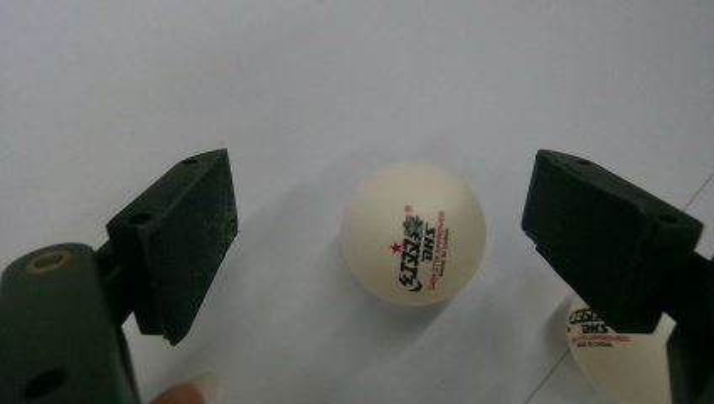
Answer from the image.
For a two-finger grasp, how wide is the white ball located at [413, 231]? 3.6 cm
